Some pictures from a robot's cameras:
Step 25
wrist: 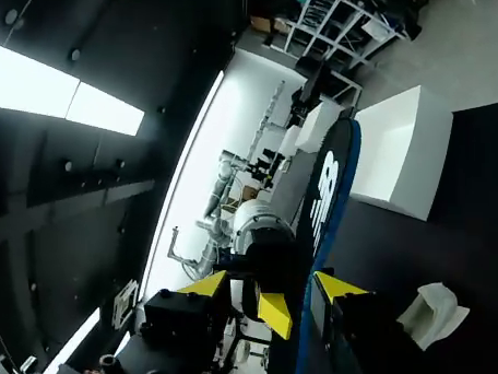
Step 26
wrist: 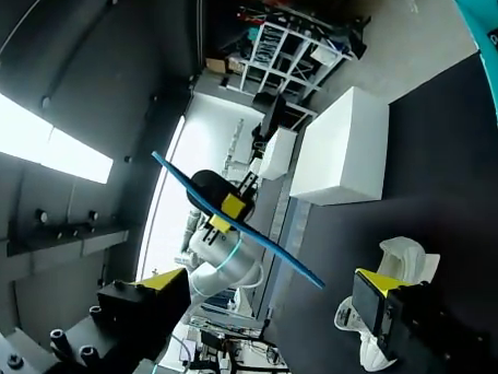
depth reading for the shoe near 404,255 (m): 0.31
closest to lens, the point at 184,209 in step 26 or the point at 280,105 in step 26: point at 280,105 in step 26
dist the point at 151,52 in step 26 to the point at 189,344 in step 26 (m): 6.20
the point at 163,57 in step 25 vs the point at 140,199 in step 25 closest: point at 163,57 in step 25
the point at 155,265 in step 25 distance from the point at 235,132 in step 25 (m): 3.59
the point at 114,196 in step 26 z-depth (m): 4.23
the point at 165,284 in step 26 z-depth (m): 0.09
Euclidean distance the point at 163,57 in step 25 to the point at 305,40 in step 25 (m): 2.81
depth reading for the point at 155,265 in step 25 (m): 5.00
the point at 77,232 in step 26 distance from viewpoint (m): 2.64
